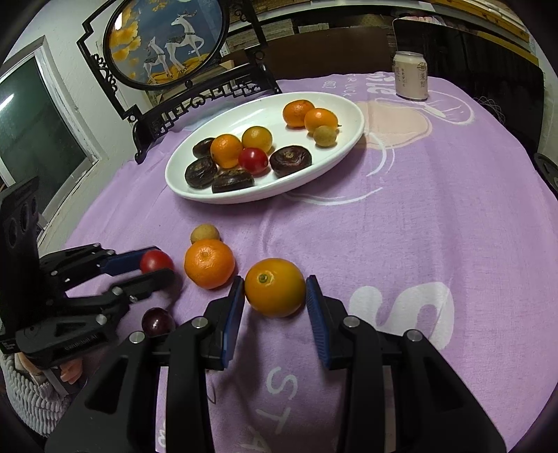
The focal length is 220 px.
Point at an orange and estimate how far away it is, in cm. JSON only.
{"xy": [274, 283], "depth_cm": 10.7}
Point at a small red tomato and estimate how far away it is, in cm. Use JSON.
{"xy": [253, 159], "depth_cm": 20.5}
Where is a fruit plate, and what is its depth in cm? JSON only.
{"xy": [264, 112], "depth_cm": 32.2}
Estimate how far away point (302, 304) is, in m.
0.130
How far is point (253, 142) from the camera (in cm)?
22.8
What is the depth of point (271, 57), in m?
0.866
